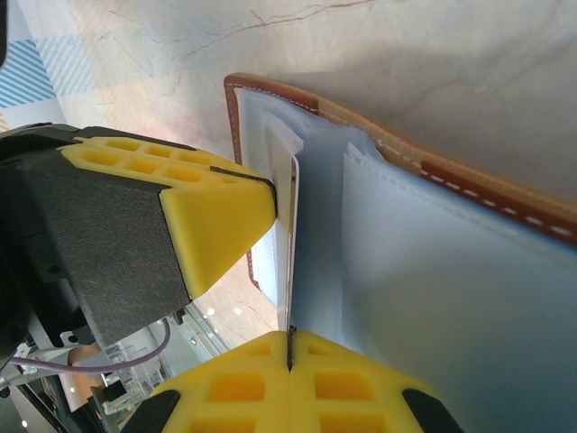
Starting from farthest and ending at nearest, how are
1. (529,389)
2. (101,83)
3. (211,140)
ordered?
(101,83) > (211,140) > (529,389)

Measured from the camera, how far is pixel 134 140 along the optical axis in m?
0.123

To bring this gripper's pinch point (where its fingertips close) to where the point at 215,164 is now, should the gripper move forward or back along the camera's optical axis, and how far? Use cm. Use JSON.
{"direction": "forward", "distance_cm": 2.8}

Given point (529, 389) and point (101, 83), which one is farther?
point (101, 83)

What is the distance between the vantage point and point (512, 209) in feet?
0.216

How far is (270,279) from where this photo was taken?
17.2 cm

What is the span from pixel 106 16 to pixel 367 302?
0.233 metres

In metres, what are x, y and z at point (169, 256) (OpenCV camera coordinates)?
(-0.032, 0.011, 0.098)

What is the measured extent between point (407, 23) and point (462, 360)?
3.00 inches

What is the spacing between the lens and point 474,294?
7.4cm

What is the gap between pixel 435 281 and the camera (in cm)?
8.0

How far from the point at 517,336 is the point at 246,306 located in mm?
176

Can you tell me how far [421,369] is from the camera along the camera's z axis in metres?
0.092

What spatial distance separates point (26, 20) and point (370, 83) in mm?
564

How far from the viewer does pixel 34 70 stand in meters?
0.541

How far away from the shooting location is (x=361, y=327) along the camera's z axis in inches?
4.09

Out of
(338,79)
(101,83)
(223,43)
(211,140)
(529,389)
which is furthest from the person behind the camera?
(101,83)

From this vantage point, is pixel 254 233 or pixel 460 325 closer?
pixel 460 325

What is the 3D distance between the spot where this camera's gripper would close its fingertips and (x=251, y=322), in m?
0.146

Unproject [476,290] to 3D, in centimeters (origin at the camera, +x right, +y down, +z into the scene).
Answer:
(4.0, 1.5, 7.4)

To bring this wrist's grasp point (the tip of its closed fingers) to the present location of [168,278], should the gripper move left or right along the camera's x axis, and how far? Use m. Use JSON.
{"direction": "left", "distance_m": 0.034}

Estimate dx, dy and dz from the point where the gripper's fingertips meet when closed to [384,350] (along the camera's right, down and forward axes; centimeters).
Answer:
(2.7, 0.3, 0.7)

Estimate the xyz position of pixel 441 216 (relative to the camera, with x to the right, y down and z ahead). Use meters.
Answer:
(0.033, 0.000, 0.074)

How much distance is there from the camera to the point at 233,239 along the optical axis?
0.357ft

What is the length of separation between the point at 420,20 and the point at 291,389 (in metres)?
0.076

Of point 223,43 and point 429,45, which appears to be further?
point 223,43
